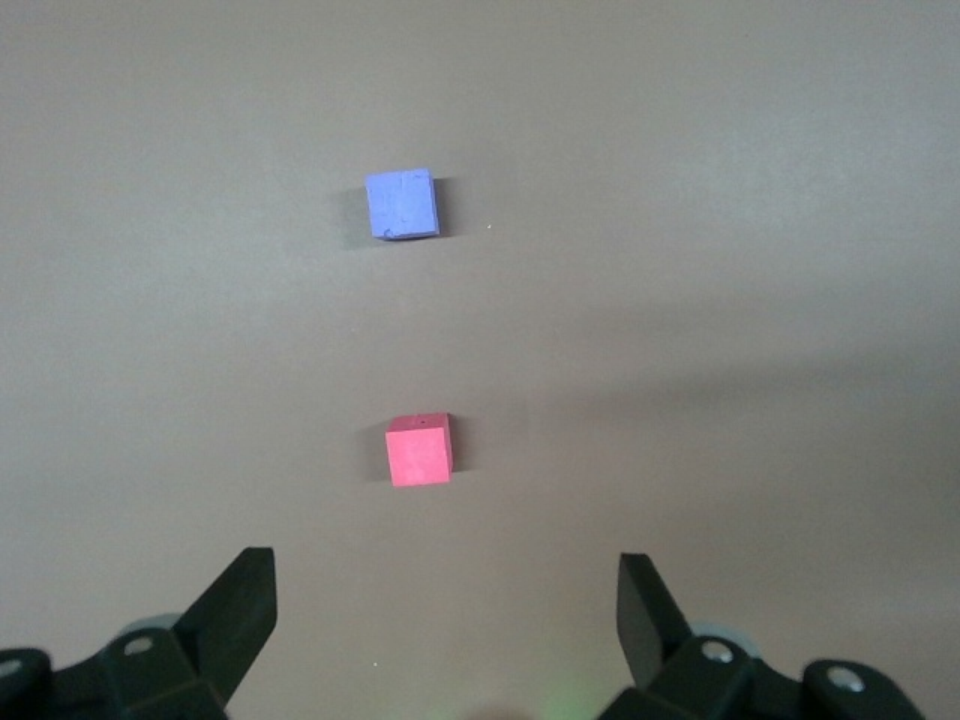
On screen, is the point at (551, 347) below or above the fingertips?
above
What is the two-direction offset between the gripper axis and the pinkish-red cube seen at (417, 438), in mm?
left: 58 millimetres, down: 48 millimetres
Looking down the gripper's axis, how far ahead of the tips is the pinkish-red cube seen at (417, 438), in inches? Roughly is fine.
17 inches
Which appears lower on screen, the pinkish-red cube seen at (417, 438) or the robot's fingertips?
the robot's fingertips
